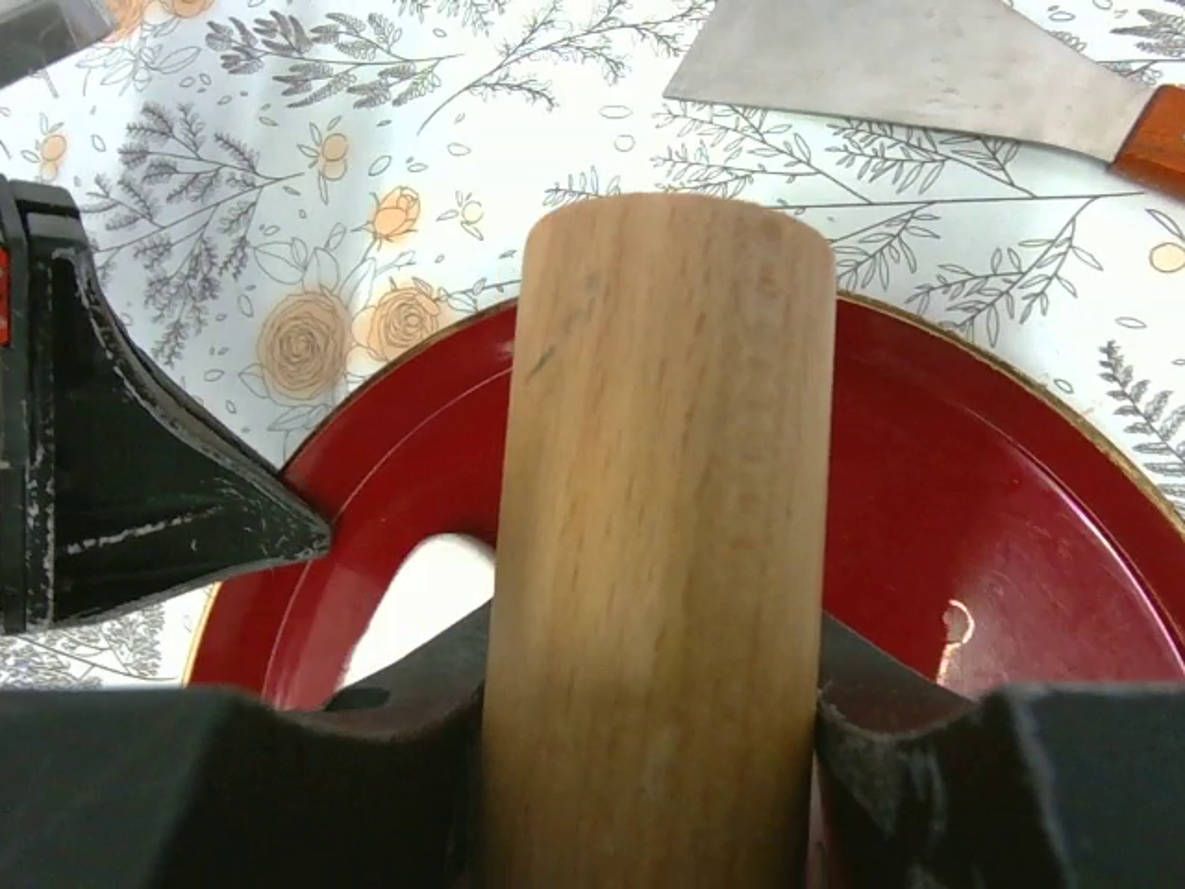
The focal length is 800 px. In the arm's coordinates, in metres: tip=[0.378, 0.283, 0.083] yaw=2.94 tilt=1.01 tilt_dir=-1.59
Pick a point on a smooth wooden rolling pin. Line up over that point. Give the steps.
Smooth wooden rolling pin: at (656, 612)
Going straight down, the gripper lands at: (734, 549)
Error right in the picture ≈ 0.020 m (measured parallel to the ground, though from here the point appears left of the landing spot)
Error up in the picture ≈ -0.005 m
Picture right, in the arm's axes = (cos(yaw), sin(yaw)) = (cos(2.94), sin(2.94)) = (-0.980, 0.200)
Picture up, in the arm's axes = (-sin(yaw), cos(yaw)) = (-0.200, -0.980)
Move = error right * picture right + error up * picture up = 0.020 * (-0.980, 0.200) + (-0.005) * (-0.200, -0.980) = (-0.019, 0.009) m
Goal = tip + move = (0.378, 0.283) + (-0.019, 0.009) = (0.359, 0.292) m
Distance to move = sqrt((-0.019)^2 + 0.009^2) = 0.021 m
Lined up already (within 0.02 m)? 0.021 >= 0.02, so no
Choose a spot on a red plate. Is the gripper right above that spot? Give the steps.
Red plate: at (1004, 536)
Going straight down, the gripper lands at: (734, 549)
Error right in the picture ≈ 0.072 m
Error up in the picture ≈ 0.003 m
Picture right, in the arm's axes = (cos(yaw), sin(yaw)) = (cos(2.94), sin(2.94)) = (-0.980, 0.200)
Picture up, in the arm's axes = (-sin(yaw), cos(yaw)) = (-0.200, -0.980)
Move = error right * picture right + error up * picture up = 0.072 * (-0.980, 0.200) + 0.003 * (-0.200, -0.980) = (-0.071, 0.011) m
Goal = tip + move = (0.378, 0.283) + (-0.071, 0.011) = (0.307, 0.294) m
Distance to move = sqrt((-0.071)^2 + 0.011^2) = 0.072 m
Lined up (within 0.02 m)? 0.072 >= 0.02, so no
